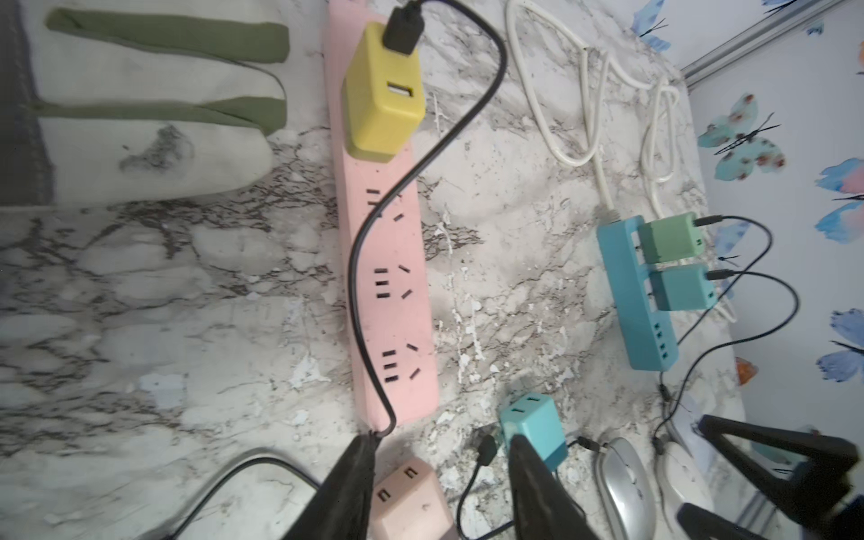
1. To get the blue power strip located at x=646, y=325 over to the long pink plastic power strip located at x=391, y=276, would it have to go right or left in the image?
Left
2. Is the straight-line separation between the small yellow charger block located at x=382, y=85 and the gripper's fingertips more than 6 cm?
Yes
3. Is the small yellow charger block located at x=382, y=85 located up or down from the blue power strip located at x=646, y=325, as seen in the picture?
Up
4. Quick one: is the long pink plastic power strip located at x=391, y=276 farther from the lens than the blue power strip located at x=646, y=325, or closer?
Closer
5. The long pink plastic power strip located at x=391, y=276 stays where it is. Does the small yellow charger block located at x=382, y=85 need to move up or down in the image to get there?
Down
